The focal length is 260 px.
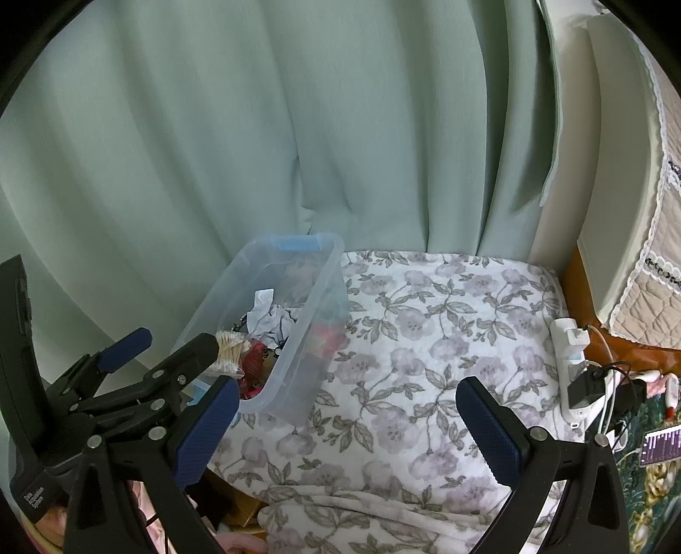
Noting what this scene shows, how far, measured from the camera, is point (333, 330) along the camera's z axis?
17.74 inches

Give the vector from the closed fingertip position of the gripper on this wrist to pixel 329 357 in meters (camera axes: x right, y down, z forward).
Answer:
(-0.028, 0.064, 0.322)

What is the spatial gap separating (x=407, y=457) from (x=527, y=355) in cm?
26.4

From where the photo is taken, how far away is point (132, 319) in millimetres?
326

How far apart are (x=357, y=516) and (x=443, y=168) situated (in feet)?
1.707

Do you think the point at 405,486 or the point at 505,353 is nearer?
the point at 405,486

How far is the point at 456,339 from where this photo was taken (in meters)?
0.424

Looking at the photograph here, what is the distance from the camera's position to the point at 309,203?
586 millimetres

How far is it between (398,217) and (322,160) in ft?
0.634

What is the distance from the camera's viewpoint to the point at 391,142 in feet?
1.291

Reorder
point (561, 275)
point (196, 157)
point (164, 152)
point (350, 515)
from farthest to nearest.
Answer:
point (561, 275) → point (196, 157) → point (164, 152) → point (350, 515)

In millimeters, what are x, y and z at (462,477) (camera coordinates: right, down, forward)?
(163, 247, 275)

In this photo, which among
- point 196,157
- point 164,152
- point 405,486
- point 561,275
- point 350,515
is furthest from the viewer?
point 561,275

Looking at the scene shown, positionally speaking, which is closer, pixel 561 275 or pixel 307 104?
pixel 307 104

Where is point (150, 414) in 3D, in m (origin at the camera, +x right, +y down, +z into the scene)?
(-0.074, 0.044, 0.072)

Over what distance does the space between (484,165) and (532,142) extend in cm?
9.8

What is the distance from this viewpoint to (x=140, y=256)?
0.343 meters

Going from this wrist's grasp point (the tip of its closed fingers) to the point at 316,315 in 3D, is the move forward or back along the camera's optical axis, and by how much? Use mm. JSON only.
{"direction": "forward", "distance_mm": 235}

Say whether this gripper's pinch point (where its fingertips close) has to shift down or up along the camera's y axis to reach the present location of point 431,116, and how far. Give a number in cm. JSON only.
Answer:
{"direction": "up", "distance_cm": 31.6}

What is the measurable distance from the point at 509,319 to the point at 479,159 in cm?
28.7

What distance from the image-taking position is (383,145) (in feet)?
1.303

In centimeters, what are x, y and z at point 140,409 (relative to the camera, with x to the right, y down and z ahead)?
(-8.1, 4.4, 7.4)

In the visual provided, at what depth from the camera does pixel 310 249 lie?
46.0cm

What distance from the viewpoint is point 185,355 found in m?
0.119

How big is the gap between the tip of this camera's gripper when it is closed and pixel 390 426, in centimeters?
28.4

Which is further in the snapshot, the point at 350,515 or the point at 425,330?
the point at 425,330

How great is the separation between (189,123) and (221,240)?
0.284 metres
